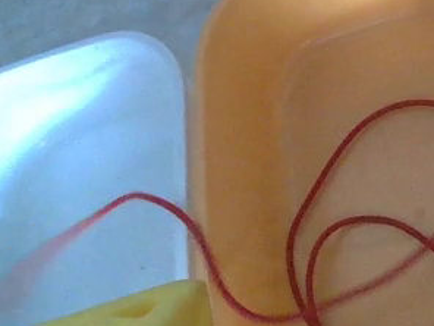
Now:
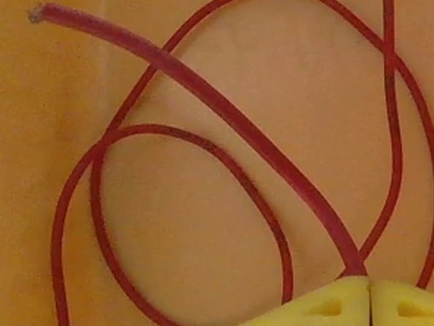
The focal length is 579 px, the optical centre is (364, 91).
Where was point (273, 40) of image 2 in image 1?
[410, 140]
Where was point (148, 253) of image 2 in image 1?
[332, 304]
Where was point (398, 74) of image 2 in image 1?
out of view
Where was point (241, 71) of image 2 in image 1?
[389, 164]
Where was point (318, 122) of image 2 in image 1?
out of view
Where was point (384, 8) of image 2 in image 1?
out of view
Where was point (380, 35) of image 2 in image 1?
out of view
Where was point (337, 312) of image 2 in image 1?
on the gripper
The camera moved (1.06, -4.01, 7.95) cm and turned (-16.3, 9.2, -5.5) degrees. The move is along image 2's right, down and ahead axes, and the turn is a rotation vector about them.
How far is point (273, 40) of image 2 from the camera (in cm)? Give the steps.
Same point in image 1: (410, 140)
Lens distortion: small
Without the rotation = (410, 140) rotated by (16.3, -9.2, 5.5) degrees = (319, -27)
Disparity in y = -27 - 40 = -67 px
Pixels from centre = -27 - 91 = -118 px
Depth = (focal length · move down - pixels from centre · move ahead) / disparity = (579 · (-4.01) - (-118) · 7.95) / (-67) = (-2321.79 - (-938.1)) / (-67) = -1383.69 / (-67) = 20.7 cm
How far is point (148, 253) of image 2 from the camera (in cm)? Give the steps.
Same point in image 1: (332, 304)
Lens distortion: small
Without the rotation = (332, 304) rotated by (16.3, -9.2, 5.5) degrees = (229, 125)
Disparity in y = 125 - 253 = -128 px
Pixels from centre = 125 - 91 = 34 px
Depth = (focal length · move down - pixels from centre · move ahead) / disparity = (579 · (-4.01) - 34 · 7.95) / (-128) = (-2321.79 - 270.3) / (-128) = -2592.09 / (-128) = 20.3 cm
